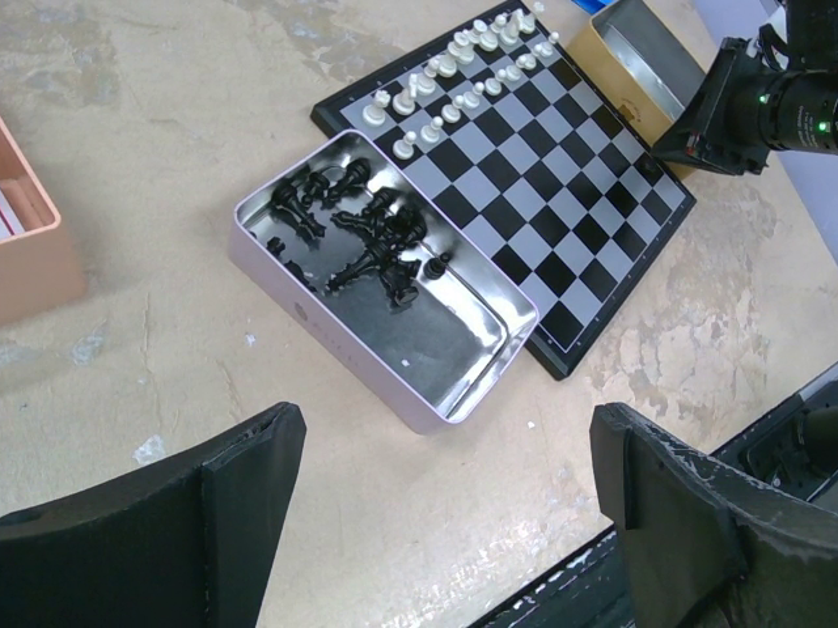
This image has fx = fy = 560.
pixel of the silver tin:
(x=451, y=355)
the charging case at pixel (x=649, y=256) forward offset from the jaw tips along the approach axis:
No charging case in view.
